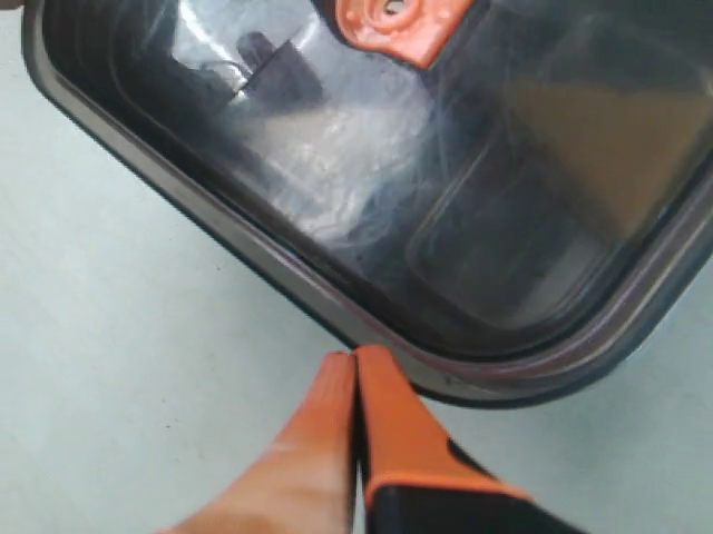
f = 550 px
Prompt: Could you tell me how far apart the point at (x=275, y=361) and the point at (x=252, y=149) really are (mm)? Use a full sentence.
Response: The distance from the point at (x=275, y=361) to the point at (x=252, y=149) is 92 millimeters.

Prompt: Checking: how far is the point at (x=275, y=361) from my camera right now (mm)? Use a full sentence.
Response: In this image, the depth of the point at (x=275, y=361) is roughly 228 millimeters.

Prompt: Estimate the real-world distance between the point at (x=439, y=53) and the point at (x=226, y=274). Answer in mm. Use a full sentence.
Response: From the point at (x=439, y=53) to the point at (x=226, y=274) it is 129 millimeters.

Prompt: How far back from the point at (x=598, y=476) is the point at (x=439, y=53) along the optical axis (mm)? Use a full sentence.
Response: Behind the point at (x=598, y=476), at a greater camera distance, sits the point at (x=439, y=53), by 33 millimeters.

